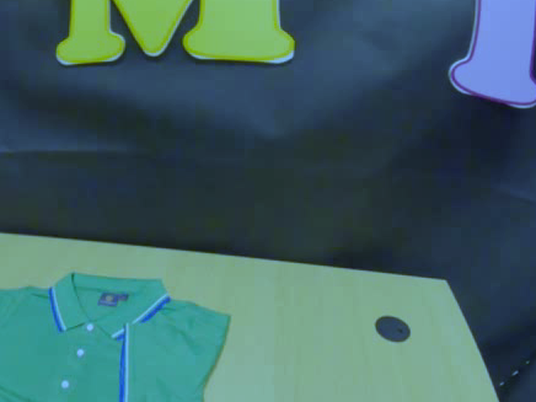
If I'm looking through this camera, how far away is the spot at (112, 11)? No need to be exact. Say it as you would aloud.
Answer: four hundred seventy-seven millimetres
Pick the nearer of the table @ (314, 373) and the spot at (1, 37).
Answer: the table @ (314, 373)
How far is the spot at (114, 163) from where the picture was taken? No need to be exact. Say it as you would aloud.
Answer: five hundred eighty-three millimetres
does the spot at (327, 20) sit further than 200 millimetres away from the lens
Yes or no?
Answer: yes
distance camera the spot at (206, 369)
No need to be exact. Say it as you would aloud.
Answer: three hundred ninety-seven millimetres
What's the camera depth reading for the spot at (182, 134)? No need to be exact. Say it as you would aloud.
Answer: five hundred fifty-seven millimetres
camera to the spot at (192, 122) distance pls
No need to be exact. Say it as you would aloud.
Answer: five hundred forty-seven millimetres
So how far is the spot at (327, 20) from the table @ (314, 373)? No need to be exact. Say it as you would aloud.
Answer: five hundred six millimetres
